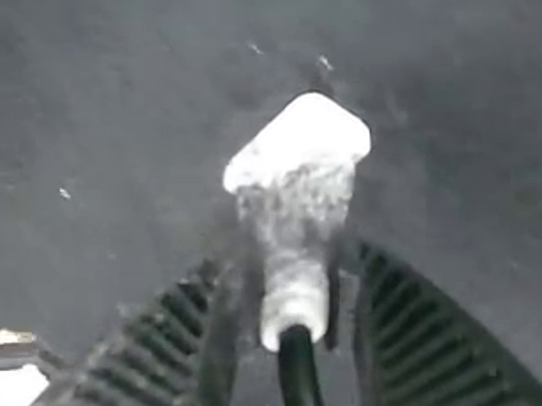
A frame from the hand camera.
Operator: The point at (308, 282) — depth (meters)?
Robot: About 0.126 meters.
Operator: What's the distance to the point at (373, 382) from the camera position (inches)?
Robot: About 4.0 inches.
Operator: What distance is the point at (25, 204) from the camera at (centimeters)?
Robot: About 18.2 centimeters.
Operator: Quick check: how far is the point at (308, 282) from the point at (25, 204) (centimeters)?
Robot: About 8.3 centimeters.
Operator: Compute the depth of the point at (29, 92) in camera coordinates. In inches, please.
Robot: About 6.6 inches.
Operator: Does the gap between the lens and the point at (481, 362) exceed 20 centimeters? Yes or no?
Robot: No.
